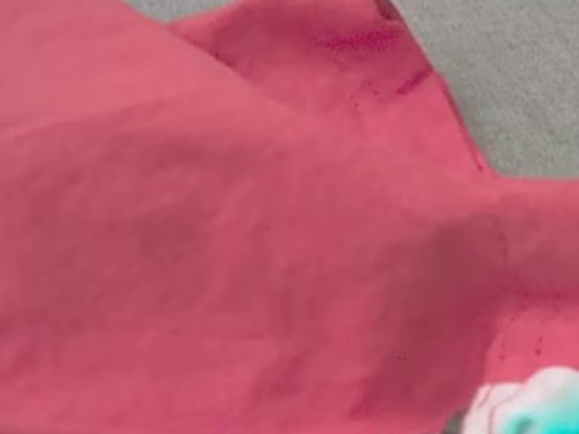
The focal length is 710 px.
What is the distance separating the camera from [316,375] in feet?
0.347

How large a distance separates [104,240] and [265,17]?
6.7cm

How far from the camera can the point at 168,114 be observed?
0.125 m

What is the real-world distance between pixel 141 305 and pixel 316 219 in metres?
0.031

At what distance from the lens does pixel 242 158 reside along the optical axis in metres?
0.117

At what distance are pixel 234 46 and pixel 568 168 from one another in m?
0.075

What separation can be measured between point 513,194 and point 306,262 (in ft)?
0.105

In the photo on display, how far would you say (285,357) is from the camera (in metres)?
0.108

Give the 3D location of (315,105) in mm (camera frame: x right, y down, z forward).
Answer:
(6, -23, 159)

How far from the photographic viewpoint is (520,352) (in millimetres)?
94

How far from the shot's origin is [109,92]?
0.136m

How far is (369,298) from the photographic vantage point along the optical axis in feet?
0.339

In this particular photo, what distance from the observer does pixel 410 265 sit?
10.1 cm

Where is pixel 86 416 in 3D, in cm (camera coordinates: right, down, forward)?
(-3.0, 3.0, 11.5)

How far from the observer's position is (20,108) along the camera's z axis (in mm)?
142

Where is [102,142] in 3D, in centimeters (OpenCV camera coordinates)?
(-2.7, -1.0, 12.6)
